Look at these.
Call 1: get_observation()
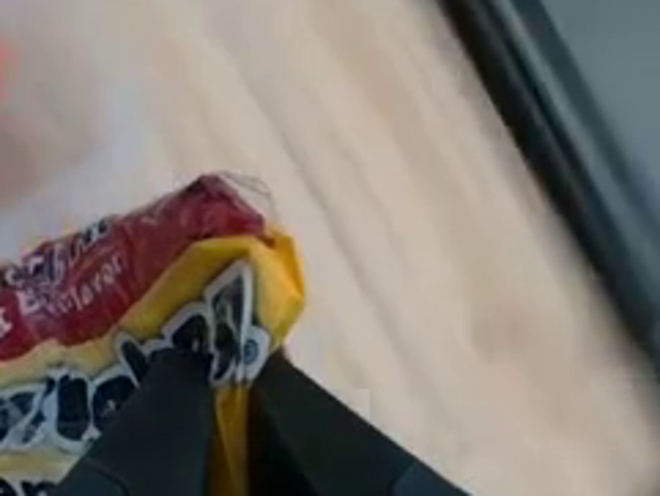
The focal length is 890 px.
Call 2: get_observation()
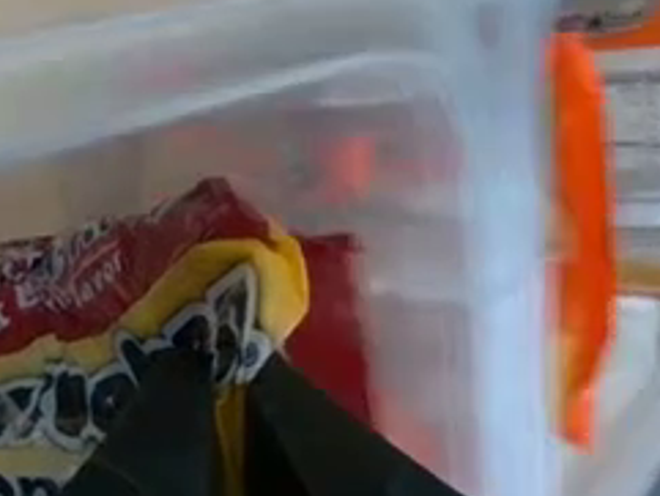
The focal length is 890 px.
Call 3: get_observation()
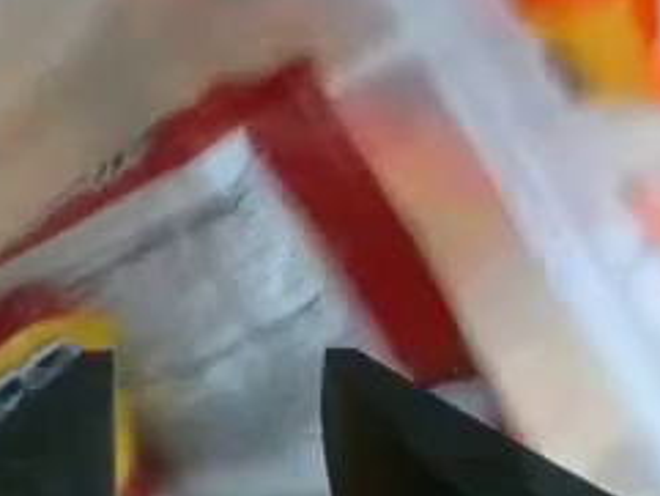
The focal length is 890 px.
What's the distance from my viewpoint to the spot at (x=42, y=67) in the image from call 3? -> Roughly 0.258 metres.
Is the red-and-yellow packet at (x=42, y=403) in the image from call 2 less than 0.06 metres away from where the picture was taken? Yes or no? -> No.
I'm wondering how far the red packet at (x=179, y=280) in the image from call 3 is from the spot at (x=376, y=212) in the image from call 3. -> Roughly 0.034 metres.
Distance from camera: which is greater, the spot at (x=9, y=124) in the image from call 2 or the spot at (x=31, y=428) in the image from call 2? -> The spot at (x=9, y=124) in the image from call 2.
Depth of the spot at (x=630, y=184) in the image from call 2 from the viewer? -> Roughly 0.315 metres.
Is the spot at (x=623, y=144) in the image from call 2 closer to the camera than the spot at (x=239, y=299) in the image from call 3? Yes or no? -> No.
